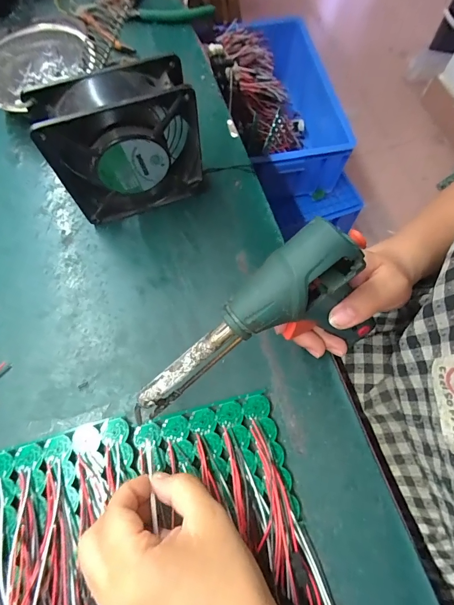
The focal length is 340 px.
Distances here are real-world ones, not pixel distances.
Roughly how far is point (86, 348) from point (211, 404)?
0.119 metres

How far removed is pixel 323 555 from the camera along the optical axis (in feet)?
0.785

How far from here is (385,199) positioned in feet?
5.377

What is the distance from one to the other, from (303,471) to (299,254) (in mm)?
172

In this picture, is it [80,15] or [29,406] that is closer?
[29,406]

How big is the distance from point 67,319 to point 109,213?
0.375 ft

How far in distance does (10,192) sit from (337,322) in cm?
34.9

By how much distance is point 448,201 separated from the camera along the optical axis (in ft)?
1.095

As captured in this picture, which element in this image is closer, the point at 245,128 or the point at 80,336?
the point at 80,336

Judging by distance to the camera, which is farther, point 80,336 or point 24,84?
point 24,84

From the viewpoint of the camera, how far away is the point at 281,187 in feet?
3.086

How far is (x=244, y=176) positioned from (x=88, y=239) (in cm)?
17.1

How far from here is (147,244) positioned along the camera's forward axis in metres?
0.335

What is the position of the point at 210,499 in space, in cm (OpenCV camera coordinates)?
(-1.0, 12.2, 20.8)

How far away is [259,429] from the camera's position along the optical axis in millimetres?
264

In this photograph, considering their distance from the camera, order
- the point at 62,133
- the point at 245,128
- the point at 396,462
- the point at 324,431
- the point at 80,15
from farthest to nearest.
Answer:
the point at 245,128, the point at 80,15, the point at 396,462, the point at 324,431, the point at 62,133

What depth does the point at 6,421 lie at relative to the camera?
10.63 inches

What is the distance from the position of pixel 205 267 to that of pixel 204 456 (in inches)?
6.42

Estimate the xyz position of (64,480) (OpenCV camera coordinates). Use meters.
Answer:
(-0.120, 0.132, 0.250)

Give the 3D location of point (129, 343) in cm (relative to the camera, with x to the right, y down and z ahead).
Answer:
(-8.5, 3.6, 29.6)

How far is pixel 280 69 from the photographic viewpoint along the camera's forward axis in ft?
3.508

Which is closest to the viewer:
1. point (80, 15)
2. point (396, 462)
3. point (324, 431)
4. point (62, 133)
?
point (62, 133)

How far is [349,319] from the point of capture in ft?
0.753
